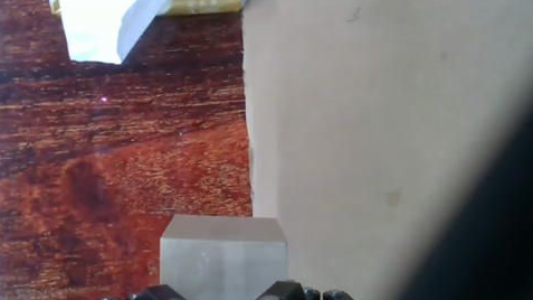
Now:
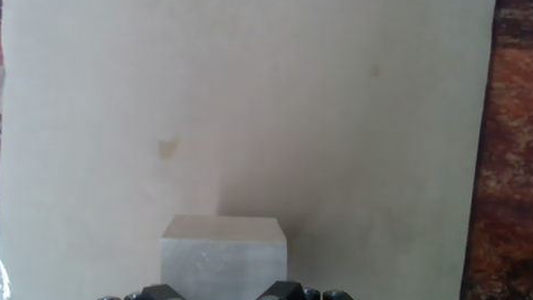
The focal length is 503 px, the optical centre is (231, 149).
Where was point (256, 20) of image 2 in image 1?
[455, 86]
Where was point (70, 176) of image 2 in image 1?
[312, 230]
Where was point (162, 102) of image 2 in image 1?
[384, 160]
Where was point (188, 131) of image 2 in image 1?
[407, 181]
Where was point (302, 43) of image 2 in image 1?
[494, 99]
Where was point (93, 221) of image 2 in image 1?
[335, 265]
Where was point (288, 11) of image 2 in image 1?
[481, 75]
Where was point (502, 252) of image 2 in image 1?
out of view
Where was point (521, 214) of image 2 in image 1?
out of view
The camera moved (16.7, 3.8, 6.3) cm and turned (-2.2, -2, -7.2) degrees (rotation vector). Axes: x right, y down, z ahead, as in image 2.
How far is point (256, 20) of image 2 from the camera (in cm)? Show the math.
Match in image 1: (455, 86)
Lens distortion: small
Corrected for the turn = (455, 86) rotated by (2.2, 2, 7.2) degrees = (485, 95)
Shift in x = 485 - 256 = 229 px
Pixels from centre = 485 - 231 = 254 px
Depth = (focal length * move right - pixels from centre * move ahead) / shift = (503 * 16.7 - 254 * 6.3) / 229 = (8400.1 - 1600.2) / 229 = 6799.9 / 229 = 29.7 cm
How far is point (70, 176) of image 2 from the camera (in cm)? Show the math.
Match in image 1: (312, 230)
Lens distortion: small
Corrected for the turn = (312, 230) rotated by (2.2, 2, 7.2) degrees = (320, 221)
Shift in x = 320 - 70 = 250 px
Pixels from centre = 320 - 231 = 89 px
Depth = (focal length * move right - pixels from centre * move ahead) / shift = (503 * 16.7 - 89 * 6.3) / 250 = (8400.1 - 560.7) / 250 = 7839.4 / 250 = 31.4 cm
